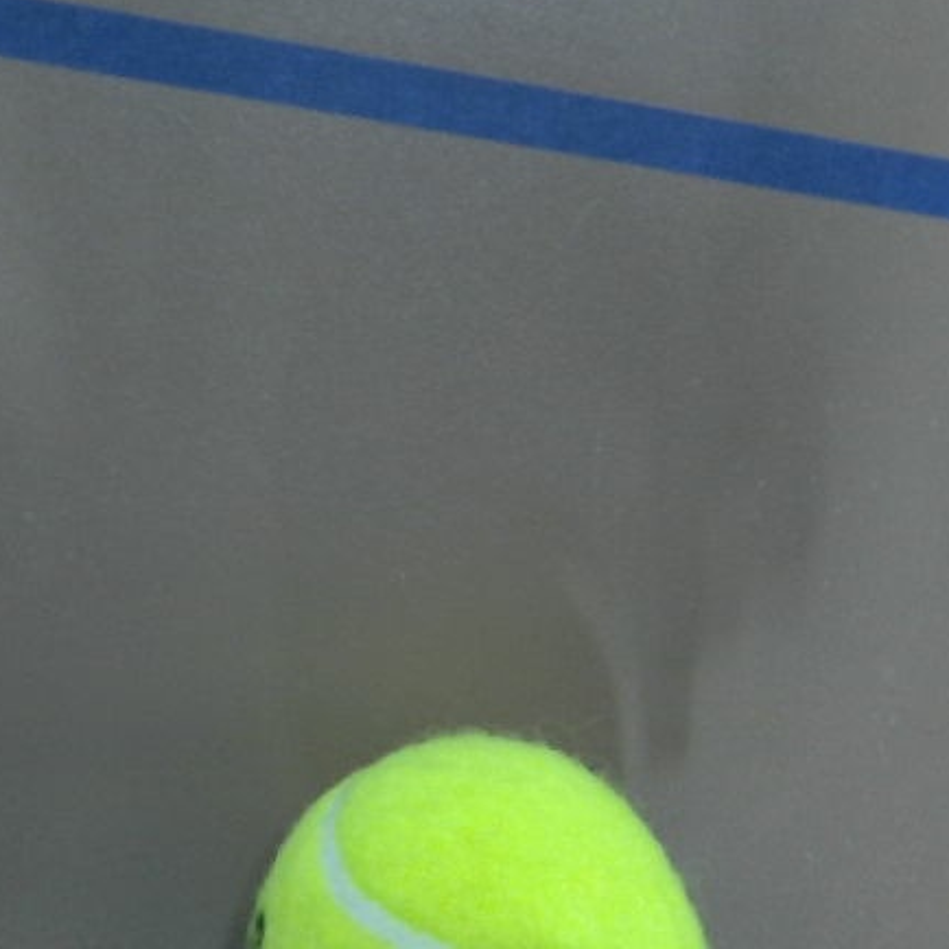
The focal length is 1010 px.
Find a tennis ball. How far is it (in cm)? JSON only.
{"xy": [469, 840], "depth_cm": 13.5}
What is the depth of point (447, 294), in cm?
17.4
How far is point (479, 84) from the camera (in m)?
0.170
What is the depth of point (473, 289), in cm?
17.4
